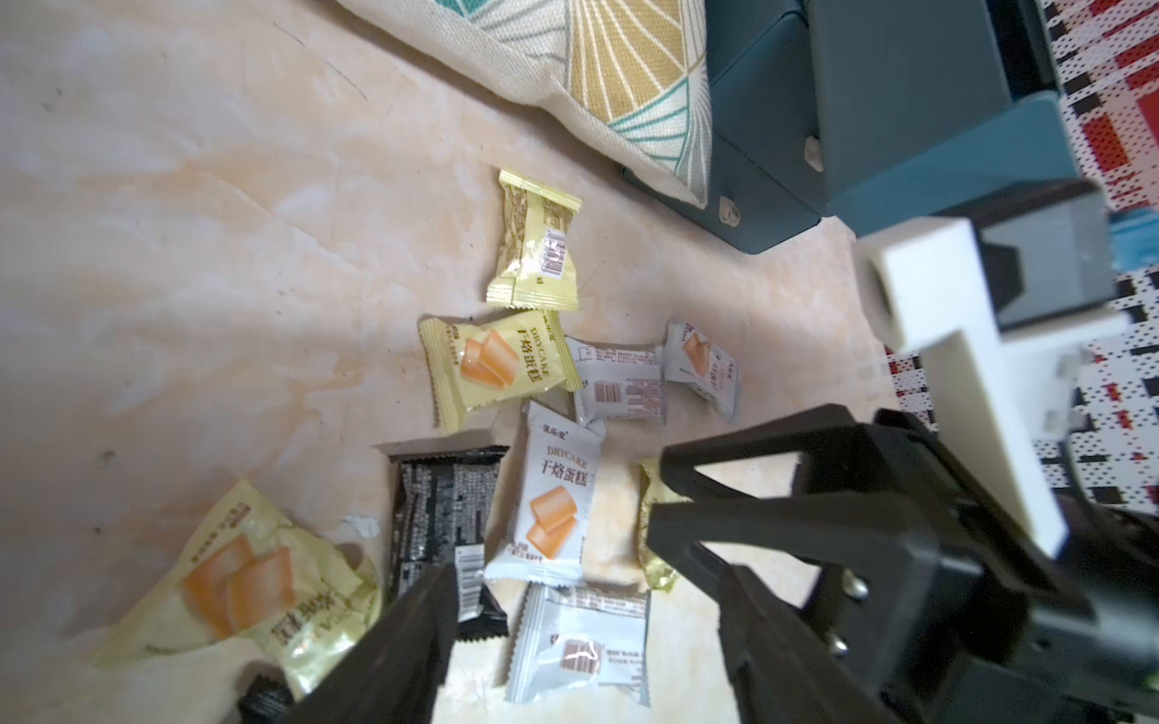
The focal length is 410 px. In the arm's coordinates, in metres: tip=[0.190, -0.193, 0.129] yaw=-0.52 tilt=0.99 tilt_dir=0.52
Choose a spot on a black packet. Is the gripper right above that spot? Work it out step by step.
Black packet: pixel (444, 484)
Where the gripper would land: (437, 554)
Offset right in the image: about -0.001 m
Offset up in the image: about 0.027 m
Image right, in the arm's axes = (cos(yaw), sin(yaw)) = (cos(-0.52), sin(-0.52)) = (0.868, -0.497)
Image up, in the arm's axes = (-sin(yaw), cos(yaw)) = (0.497, 0.868)
Move = offset right * image right + offset up * image up = -0.001 * (0.868, -0.497) + 0.027 * (0.497, 0.868) = (0.013, 0.024) m
Goal = tip + move = (0.190, -0.193) + (0.013, 0.024) = (0.203, -0.169) m
Distance to move = sqrt(0.013^2 + 0.024^2) = 0.027 m
Lined up (within 0.02 m)? 0.027 >= 0.02, so no
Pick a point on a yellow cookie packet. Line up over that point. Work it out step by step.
Yellow cookie packet: pixel (509, 358)
Where the gripper would land: (437, 554)
Offset right in the image: about 0.028 m
Offset up in the image: about 0.088 m
Image right, in the arm's axes = (cos(yaw), sin(yaw)) = (cos(-0.52), sin(-0.52)) = (0.868, -0.497)
Image up, in the arm's axes = (-sin(yaw), cos(yaw)) = (0.497, 0.868)
Move = offset right * image right + offset up * image up = 0.028 * (0.868, -0.497) + 0.088 * (0.497, 0.868) = (0.068, 0.062) m
Goal = tip + move = (0.190, -0.193) + (0.068, 0.062) = (0.258, -0.131) m
Distance to move = sqrt(0.068^2 + 0.062^2) = 0.092 m
Already lined up (within 0.02 m)? 0.092 >= 0.02, so no
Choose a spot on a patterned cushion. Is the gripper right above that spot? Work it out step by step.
Patterned cushion: pixel (605, 61)
Where the gripper would land: (437, 554)
Offset right in the image: about 0.028 m
Offset up in the image: about 0.206 m
Image right, in the arm's axes = (cos(yaw), sin(yaw)) = (cos(-0.52), sin(-0.52)) = (0.868, -0.497)
Image up, in the arm's axes = (-sin(yaw), cos(yaw)) = (0.497, 0.868)
Move = offset right * image right + offset up * image up = 0.028 * (0.868, -0.497) + 0.206 * (0.497, 0.868) = (0.127, 0.165) m
Goal = tip + move = (0.190, -0.193) + (0.127, 0.165) = (0.317, -0.028) m
Distance to move = sqrt(0.127^2 + 0.165^2) = 0.208 m
Lined up (within 0.02 m)? 0.208 >= 0.02, so no
